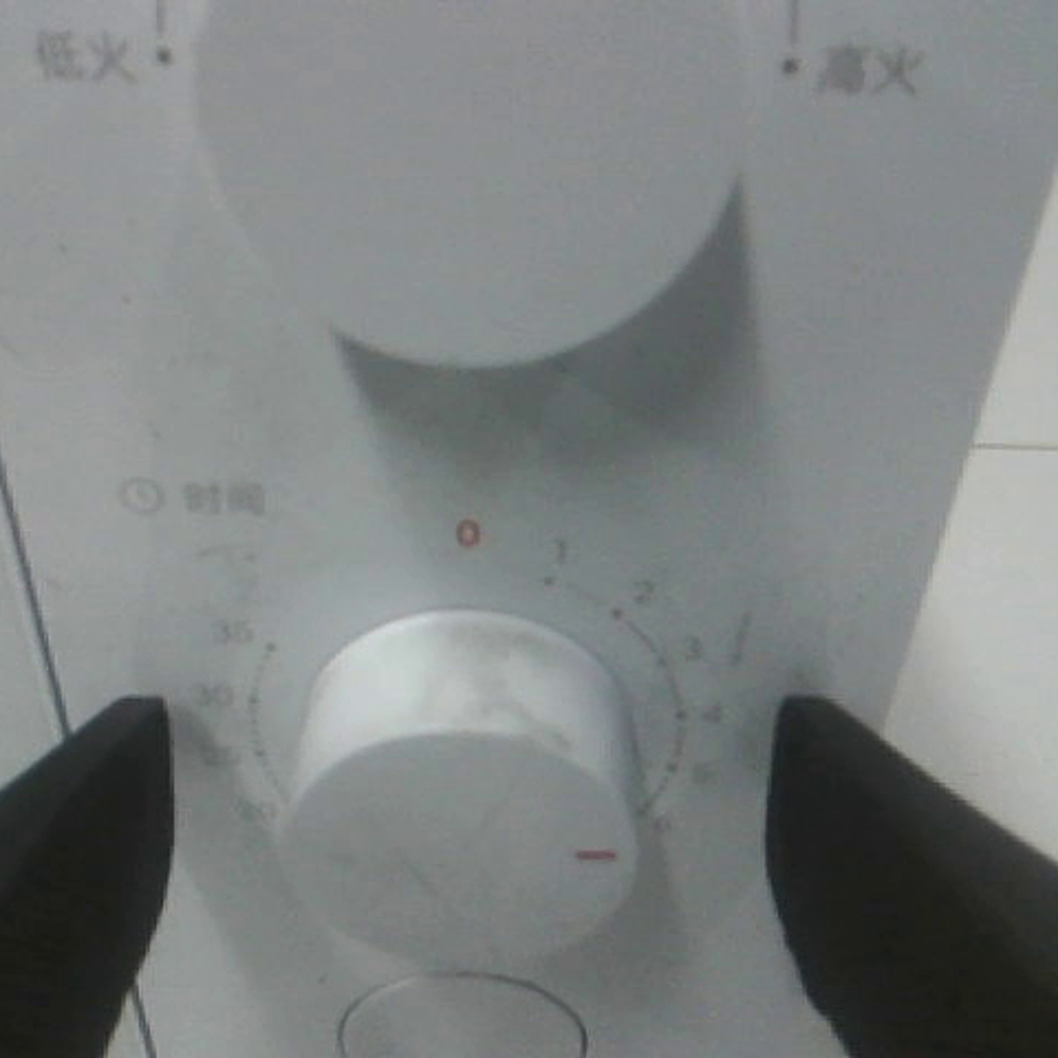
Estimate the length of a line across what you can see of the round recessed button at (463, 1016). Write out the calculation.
True size ≈ 3.2 cm
Endpoints: (347, 1016), (574, 1016)
Apparent size = 574 - 347 = 227 px
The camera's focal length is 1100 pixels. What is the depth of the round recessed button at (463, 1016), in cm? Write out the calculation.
Distance from the camera = focal length * true size / apparent size = 1100 * 3.2 / 227 = 15.5 cm
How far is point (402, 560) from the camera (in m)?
0.11
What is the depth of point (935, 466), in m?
0.10
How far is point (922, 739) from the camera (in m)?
0.28
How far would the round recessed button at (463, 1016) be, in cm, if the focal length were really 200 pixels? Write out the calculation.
Distance from the camera = focal length * true size / apparent size = 200 * 3.2 / 227 = 2.8 cm
